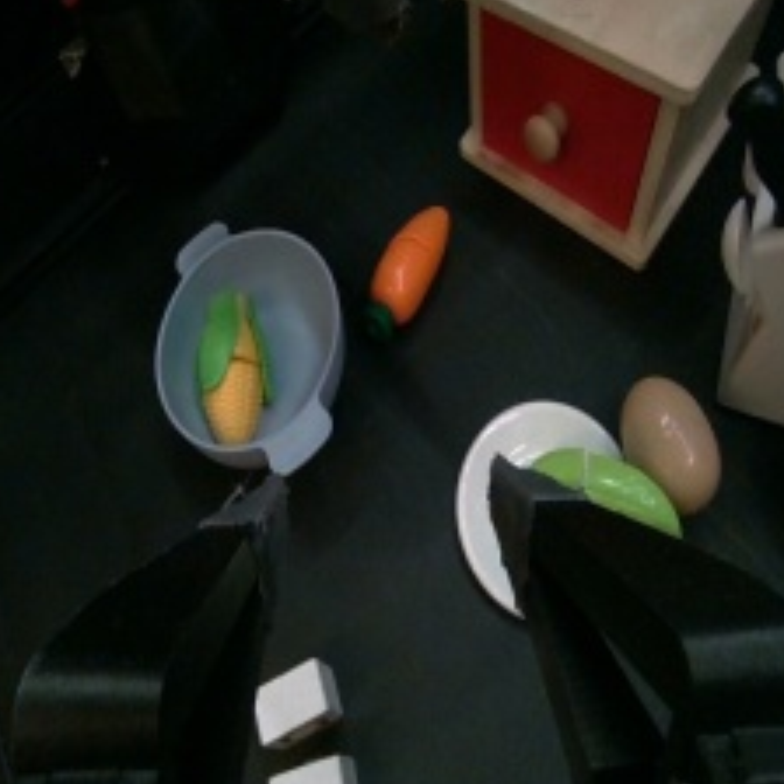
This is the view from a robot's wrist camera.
true distance the carrot at pixel [414, 260] to the black table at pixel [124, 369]: 26.3 centimetres
grip width for the carrot: 4.2 centimetres
real distance the grey bowl at pixel [302, 334] to the red-fronted wooden box at pixel [589, 117]: 23.8 centimetres
farther item, the black table vs the red-fronted wooden box: The black table
the carrot distance from lens: 42.5 centimetres
